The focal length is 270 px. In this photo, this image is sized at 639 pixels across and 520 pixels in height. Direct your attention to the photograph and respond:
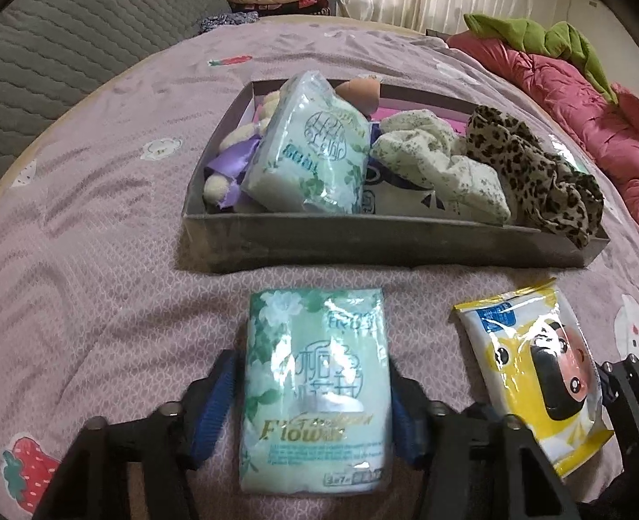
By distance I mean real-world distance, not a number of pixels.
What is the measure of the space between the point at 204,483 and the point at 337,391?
6.7 cm

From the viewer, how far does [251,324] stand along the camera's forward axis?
0.311ft

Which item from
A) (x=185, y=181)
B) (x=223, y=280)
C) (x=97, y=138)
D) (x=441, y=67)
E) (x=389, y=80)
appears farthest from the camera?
(x=441, y=67)

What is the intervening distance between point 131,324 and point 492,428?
15.0 centimetres

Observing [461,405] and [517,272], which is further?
[517,272]

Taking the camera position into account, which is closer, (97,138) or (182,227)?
(182,227)

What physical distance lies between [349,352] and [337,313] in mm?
15

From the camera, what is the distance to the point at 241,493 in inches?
2.83

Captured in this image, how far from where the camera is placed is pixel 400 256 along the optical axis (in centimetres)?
12.6

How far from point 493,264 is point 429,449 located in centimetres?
11.7

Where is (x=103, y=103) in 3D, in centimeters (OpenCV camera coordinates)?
(-33.1, -25.9, 27.4)

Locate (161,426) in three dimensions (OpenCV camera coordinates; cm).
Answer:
(-4.5, 4.7, 5.8)

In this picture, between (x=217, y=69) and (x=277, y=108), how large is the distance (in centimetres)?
34.7

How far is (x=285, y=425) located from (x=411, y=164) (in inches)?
4.48

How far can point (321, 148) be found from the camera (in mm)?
112

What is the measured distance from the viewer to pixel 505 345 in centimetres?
10.5

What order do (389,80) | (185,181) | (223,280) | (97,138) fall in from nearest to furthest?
(223,280) < (185,181) < (97,138) < (389,80)

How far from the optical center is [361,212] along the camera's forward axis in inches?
5.28

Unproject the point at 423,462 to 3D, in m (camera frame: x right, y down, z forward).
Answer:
(0.031, 0.056, 0.058)

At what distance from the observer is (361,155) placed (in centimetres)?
12.8

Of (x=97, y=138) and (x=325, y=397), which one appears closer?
(x=325, y=397)

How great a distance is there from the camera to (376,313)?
10.0cm

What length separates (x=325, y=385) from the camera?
8.1cm
